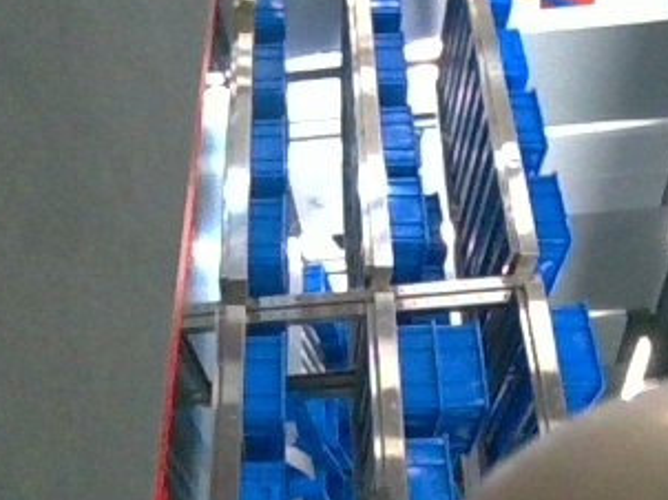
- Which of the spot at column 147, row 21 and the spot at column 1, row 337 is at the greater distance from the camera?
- The spot at column 147, row 21 is deeper.
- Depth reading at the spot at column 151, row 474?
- It's 63.7 cm away.
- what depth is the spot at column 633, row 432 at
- It's about 7.9 cm away.
